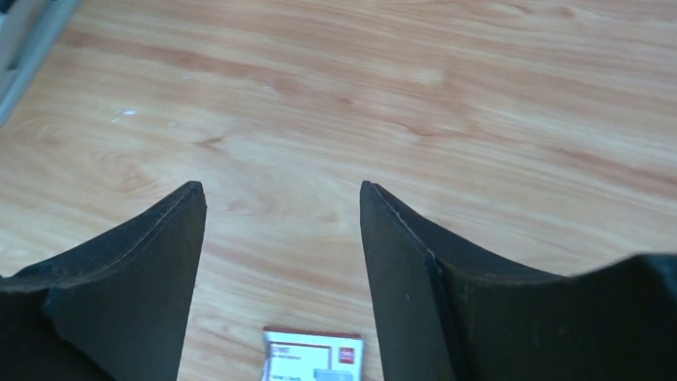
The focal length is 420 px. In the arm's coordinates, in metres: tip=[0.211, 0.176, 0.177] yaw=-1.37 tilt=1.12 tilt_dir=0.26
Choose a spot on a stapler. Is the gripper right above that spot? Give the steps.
Stapler: pixel (11, 4)
Going straight down, the gripper lands at: (308, 222)
Error right in the image ≈ -0.224 m
Error up in the image ≈ 0.164 m
Image right, in the arm's axes = (cos(yaw), sin(yaw)) = (cos(-1.37), sin(-1.37)) = (0.199, -0.980)
Image up, in the arm's axes = (-sin(yaw), cos(yaw)) = (0.980, 0.199)
Move = error right * image right + error up * image up = -0.224 * (0.199, -0.980) + 0.164 * (0.980, 0.199) = (0.116, 0.252) m
Goal = tip + move = (0.211, 0.176) + (0.116, 0.252) = (0.327, 0.428) m
Length of the move = sqrt(0.116^2 + 0.252^2) = 0.277 m
Lined up (within 0.02 m)? 0.277 >= 0.02, so no
